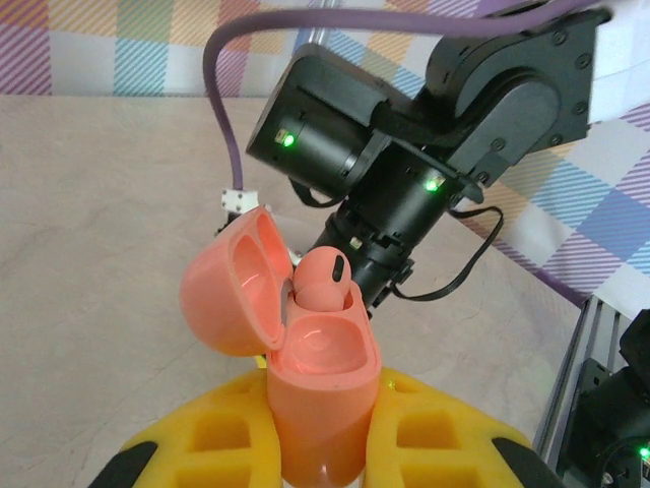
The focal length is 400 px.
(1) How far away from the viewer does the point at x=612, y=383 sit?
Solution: 16.2 in
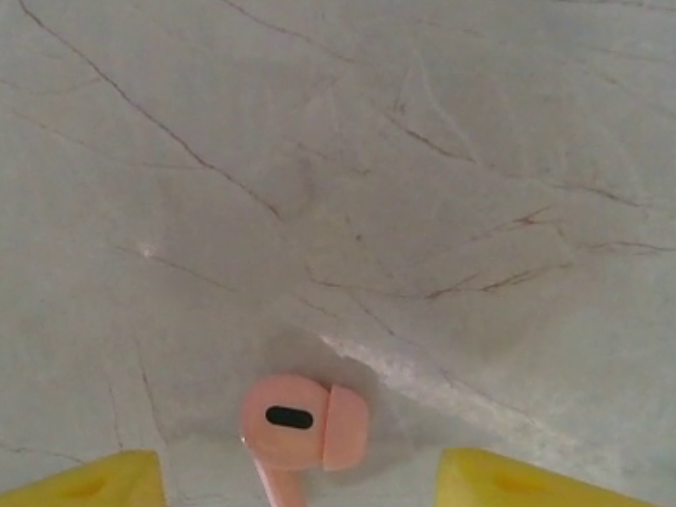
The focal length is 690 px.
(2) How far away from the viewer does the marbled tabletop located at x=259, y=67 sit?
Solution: 4.1 in
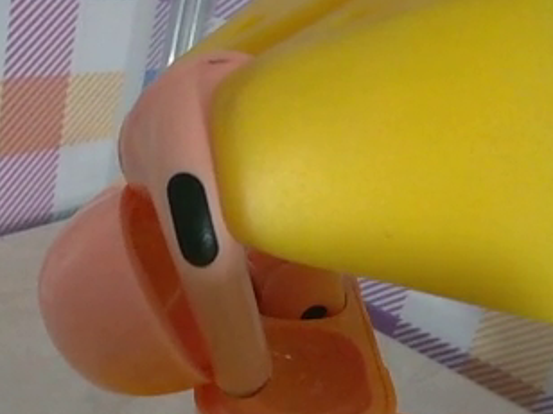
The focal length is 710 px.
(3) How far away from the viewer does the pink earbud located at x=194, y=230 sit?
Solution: 2.4 in
